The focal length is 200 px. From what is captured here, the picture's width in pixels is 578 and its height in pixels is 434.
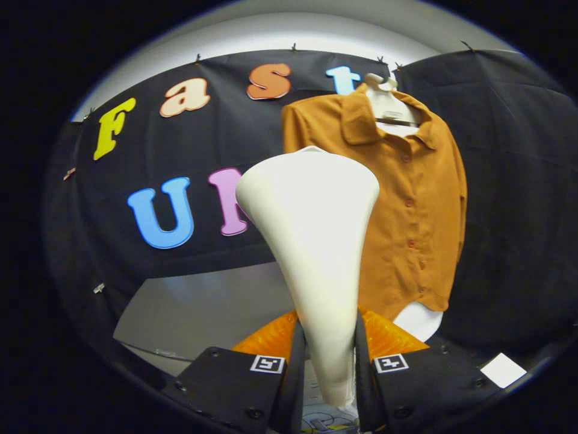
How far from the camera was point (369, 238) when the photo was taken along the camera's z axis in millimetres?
325

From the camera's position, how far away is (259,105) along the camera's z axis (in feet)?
2.414

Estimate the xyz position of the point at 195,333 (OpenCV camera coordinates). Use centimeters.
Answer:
(-19.5, 24.2, 27.9)

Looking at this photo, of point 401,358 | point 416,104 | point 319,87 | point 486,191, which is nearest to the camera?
point 401,358

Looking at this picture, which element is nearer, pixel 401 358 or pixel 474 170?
pixel 401 358

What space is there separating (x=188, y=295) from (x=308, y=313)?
0.415 m

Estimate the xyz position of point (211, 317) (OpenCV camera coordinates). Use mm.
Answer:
(-167, 219, 322)

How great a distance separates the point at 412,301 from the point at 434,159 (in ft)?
1.222

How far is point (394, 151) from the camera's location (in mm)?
292

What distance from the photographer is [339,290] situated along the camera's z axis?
0.099 meters

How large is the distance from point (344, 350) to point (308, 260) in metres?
0.072

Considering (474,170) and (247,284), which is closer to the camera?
(247,284)

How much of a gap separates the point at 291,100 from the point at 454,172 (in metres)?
0.776

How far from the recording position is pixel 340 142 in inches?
11.41

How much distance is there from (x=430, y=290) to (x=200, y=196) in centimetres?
86.9

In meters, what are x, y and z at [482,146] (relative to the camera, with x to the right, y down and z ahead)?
(0.789, -0.376, 0.473)

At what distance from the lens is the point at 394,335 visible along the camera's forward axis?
7.9 cm

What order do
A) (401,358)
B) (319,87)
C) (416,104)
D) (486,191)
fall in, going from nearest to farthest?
(401,358) < (416,104) < (486,191) < (319,87)

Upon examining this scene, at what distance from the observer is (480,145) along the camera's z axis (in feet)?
1.592

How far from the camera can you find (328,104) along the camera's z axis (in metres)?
0.287

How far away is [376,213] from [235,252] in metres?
0.695

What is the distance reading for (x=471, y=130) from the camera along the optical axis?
0.507 meters

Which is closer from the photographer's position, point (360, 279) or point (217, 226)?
point (360, 279)
